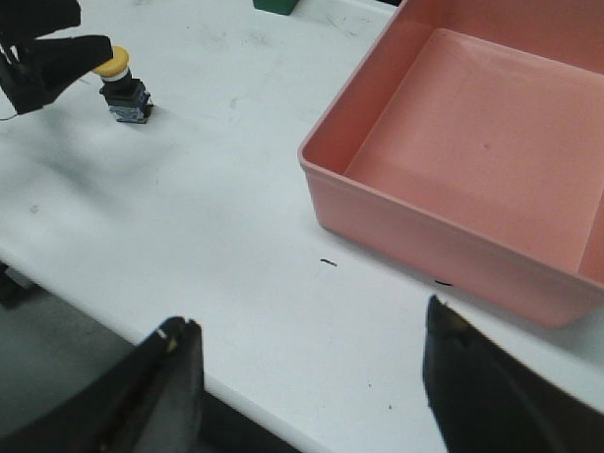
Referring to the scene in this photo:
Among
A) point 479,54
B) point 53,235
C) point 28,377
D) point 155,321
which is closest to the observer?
point 155,321

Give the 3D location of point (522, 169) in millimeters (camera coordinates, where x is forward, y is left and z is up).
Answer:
(458, -207, 54)

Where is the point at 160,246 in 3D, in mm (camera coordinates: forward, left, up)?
(442, 128, -18)

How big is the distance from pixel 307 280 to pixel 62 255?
22.4cm

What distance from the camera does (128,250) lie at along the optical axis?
0.44 metres

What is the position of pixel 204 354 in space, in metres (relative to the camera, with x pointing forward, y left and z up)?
(0.390, 0.078, -0.102)

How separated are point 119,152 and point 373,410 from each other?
1.141 ft

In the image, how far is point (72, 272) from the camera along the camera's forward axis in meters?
0.43

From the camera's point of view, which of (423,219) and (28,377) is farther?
(28,377)

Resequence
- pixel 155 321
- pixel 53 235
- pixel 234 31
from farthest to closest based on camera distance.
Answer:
pixel 234 31 → pixel 53 235 → pixel 155 321

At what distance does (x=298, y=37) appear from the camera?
0.57m

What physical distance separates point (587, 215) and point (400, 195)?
161 mm

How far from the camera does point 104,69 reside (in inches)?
17.77

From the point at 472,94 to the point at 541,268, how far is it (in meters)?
0.26

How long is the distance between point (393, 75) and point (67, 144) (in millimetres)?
346

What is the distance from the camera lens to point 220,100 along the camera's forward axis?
1.737 feet

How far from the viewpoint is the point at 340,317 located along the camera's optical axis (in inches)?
15.68

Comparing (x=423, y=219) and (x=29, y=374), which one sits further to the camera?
(x=29, y=374)

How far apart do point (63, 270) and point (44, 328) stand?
88.0 cm

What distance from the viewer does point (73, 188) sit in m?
0.48

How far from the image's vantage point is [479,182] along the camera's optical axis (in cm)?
45.3

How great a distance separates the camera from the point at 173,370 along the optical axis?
96 millimetres

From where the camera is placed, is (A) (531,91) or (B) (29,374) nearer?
(A) (531,91)
